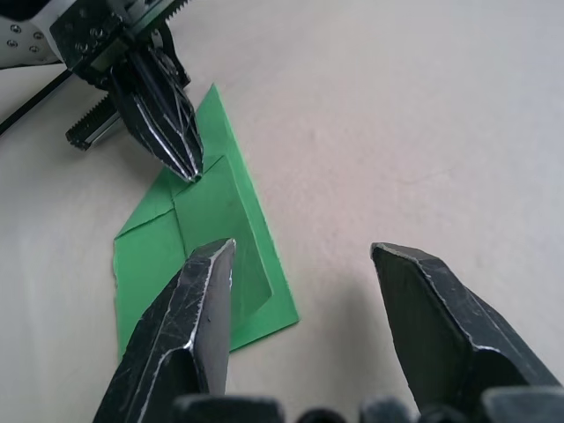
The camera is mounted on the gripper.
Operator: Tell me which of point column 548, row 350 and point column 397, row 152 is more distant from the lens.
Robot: point column 397, row 152
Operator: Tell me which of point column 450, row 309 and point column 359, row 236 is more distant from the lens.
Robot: point column 359, row 236
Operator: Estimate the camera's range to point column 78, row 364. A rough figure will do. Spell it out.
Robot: thirteen centimetres
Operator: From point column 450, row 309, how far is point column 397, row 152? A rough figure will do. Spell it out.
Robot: nine centimetres
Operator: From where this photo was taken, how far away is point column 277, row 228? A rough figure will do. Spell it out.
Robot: fourteen centimetres
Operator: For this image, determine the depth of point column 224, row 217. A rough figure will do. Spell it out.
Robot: fifteen centimetres
